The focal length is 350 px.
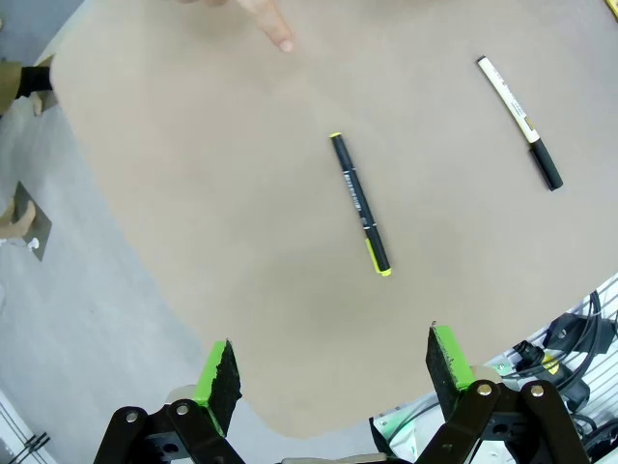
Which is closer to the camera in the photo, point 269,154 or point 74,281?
point 269,154

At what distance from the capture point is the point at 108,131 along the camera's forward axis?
13.23 inches

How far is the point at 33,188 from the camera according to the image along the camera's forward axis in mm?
1438

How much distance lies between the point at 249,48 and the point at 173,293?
0.266 m

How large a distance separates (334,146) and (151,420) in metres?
0.253

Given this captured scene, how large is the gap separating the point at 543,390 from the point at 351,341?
26.7 centimetres

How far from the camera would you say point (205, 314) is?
36.2 centimetres

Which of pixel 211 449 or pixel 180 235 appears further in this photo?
pixel 180 235

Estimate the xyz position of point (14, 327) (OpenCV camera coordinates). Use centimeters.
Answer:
(-202.4, 63.4, 174.2)

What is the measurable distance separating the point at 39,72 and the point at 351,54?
1.645 meters

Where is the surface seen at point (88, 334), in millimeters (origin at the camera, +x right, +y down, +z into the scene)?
(-1169, 532, 1565)

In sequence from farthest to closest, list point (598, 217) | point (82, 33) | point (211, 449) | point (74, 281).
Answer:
point (74, 281), point (82, 33), point (598, 217), point (211, 449)

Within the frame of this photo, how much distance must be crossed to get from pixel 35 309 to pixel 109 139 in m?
2.008

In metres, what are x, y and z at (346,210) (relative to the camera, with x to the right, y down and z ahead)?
(0.035, -0.022, 0.311)

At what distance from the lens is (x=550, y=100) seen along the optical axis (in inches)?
9.91

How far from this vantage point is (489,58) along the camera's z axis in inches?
10.07

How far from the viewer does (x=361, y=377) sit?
347mm

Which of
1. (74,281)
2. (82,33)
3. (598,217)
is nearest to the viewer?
(598,217)

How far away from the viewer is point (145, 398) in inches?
62.70

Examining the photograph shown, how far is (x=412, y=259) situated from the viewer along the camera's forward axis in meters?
0.310

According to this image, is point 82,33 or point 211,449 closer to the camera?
point 211,449

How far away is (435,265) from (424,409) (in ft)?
1.017

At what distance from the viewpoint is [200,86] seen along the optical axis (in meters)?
0.308
